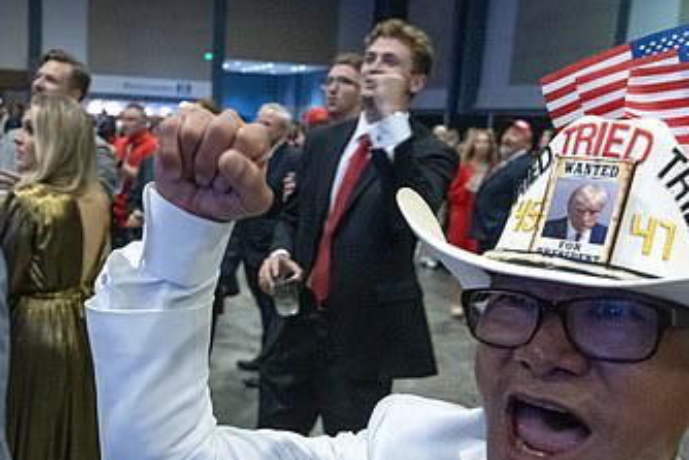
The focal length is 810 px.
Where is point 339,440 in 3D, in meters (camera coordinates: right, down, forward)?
(-0.01, 0.30, 1.16)

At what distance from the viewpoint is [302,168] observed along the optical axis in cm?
296

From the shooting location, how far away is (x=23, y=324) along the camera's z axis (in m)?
2.39

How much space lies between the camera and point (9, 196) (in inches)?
94.0

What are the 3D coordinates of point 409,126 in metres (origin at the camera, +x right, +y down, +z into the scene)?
(0.19, -0.30, 2.48)

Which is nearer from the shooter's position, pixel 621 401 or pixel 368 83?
pixel 621 401

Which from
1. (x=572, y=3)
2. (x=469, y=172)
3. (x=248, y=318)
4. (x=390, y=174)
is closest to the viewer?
(x=390, y=174)

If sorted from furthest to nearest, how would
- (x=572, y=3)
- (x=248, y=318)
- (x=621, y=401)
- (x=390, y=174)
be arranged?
1. (x=572, y=3)
2. (x=248, y=318)
3. (x=390, y=174)
4. (x=621, y=401)

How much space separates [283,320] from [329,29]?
16699 millimetres

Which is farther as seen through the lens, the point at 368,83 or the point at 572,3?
the point at 572,3

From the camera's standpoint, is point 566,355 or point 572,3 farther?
point 572,3

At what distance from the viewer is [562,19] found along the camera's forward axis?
14.2m

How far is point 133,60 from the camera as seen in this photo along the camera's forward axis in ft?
55.0

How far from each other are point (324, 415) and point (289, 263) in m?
0.54

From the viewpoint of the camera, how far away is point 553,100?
1.15 metres

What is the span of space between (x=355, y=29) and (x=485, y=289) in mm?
18686

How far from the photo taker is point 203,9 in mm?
17447

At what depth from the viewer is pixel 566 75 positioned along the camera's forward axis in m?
1.13

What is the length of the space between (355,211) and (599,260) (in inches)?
71.9

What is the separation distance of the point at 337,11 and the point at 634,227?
1859 centimetres

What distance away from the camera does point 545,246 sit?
0.96 m

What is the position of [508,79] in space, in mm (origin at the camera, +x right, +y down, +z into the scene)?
(2915, -2686, 15377)

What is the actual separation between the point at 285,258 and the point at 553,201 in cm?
175
